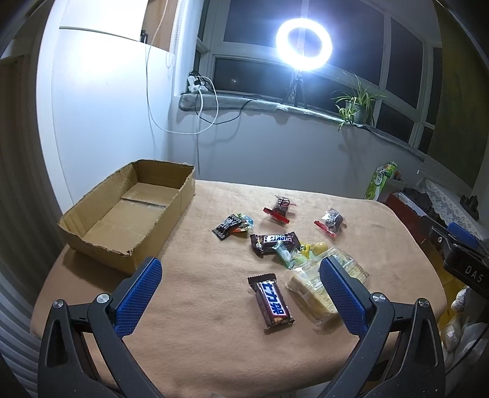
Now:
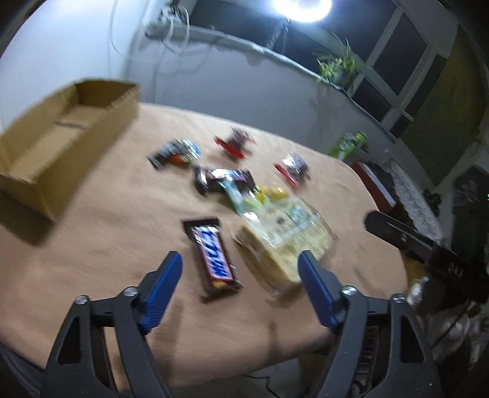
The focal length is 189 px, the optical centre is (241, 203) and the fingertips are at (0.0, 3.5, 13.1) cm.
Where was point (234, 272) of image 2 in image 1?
[288, 311]
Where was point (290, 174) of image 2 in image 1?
[328, 227]
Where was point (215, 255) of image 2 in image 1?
[274, 300]
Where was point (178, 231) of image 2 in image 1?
[245, 285]
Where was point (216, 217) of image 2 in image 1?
[273, 273]
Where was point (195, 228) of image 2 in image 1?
[258, 282]
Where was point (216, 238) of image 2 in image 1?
[274, 288]
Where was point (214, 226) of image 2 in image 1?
[272, 279]
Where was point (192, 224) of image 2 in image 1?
[255, 280]
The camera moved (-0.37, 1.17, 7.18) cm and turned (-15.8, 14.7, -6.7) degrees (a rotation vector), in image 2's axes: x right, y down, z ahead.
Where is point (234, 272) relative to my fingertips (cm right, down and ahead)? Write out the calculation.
Same point in image 1: (288, 311)
Lens distortion: too large to triangulate
Estimated depth ≈ 15.5 cm
Right of the camera ≈ -0.6 cm
Down from the camera ≈ 6.0 cm
From the fingertips = (right, down, depth) - fingertips = (-0.6, 6.0, 15.5) - (0.0, 3.5, 13.1) = (-0.6, 2.5, 2.4) cm
Would the fingertips close on that exact spot? no
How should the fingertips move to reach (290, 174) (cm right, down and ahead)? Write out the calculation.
Same point in image 1: (328, 227)
Lens distortion: too large to triangulate
Estimated depth ≈ 31.6 cm
Right of the camera ≈ 8.5 cm
Down from the camera ≈ -5.0 cm
From the fingertips = (right, down, depth) - fingertips = (8.5, -5.0, 31.6) - (0.0, 3.5, 13.1) = (8.5, -8.5, 18.5) cm
Would the fingertips close on that exact spot? no
